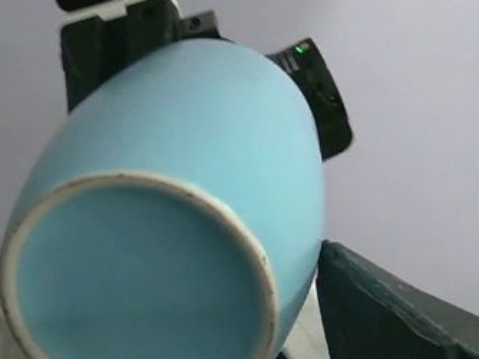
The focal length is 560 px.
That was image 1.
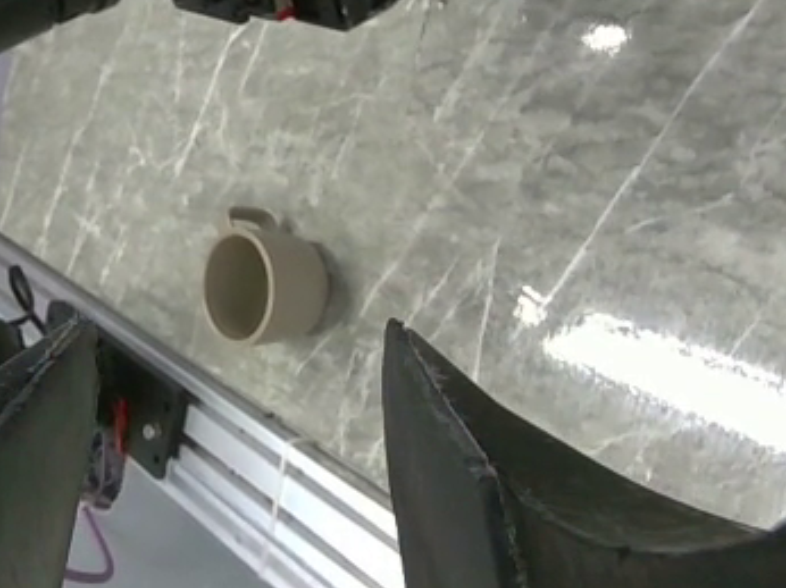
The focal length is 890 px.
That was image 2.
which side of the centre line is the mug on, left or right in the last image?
left

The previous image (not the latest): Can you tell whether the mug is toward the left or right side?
left

